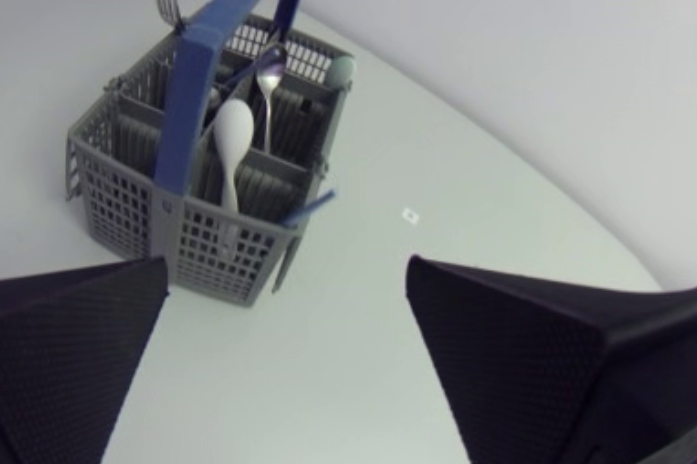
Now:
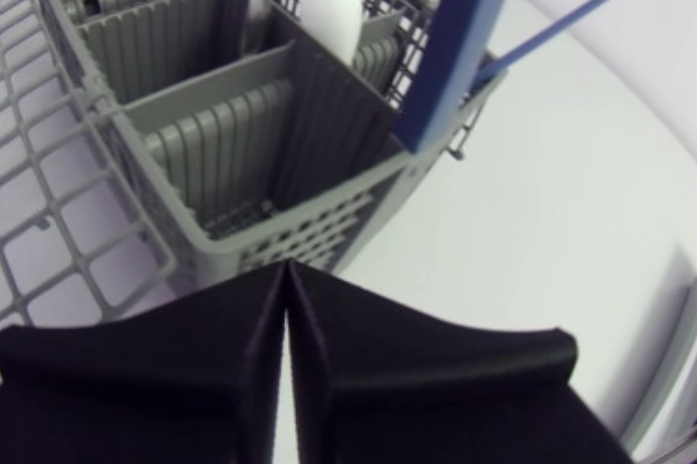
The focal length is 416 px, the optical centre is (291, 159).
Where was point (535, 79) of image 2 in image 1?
[466, 220]
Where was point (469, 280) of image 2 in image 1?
[411, 456]
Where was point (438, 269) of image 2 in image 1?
[386, 455]
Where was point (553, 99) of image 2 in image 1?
[483, 239]
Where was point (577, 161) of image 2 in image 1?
hidden
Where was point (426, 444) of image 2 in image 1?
on the gripper
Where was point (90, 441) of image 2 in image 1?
on the gripper
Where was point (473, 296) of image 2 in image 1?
out of view
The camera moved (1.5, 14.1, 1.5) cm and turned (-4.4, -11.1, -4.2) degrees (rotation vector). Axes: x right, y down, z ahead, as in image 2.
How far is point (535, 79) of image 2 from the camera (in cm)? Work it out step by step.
Match in image 1: (466, 220)
Lens distortion: too large to triangulate
Depth by eye ≈ 38.8 cm
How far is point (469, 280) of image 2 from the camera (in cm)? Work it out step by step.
Match in image 1: (411, 456)
Lens distortion: too large to triangulate
Depth by eye ≈ 23.0 cm
